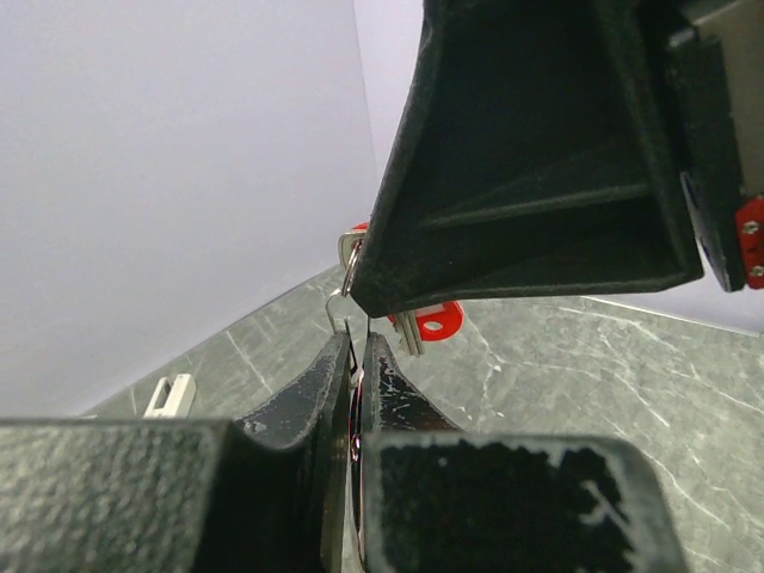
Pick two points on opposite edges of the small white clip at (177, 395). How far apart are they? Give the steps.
True size ≈ 4.5 cm
Edges: (153, 395), (193, 395)
Size in the image = 193 - 153 = 40 px
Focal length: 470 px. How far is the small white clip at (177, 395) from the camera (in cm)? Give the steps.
Distance from the camera = focal length * true size / size in the image = 470 * 4.5 / 40 = 52.9 cm
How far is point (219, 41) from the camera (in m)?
0.615
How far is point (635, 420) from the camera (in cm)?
45.1
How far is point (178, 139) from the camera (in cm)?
61.2
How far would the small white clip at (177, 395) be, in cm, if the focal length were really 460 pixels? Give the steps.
Distance from the camera = focal length * true size / size in the image = 460 * 4.5 / 40 = 51.8 cm
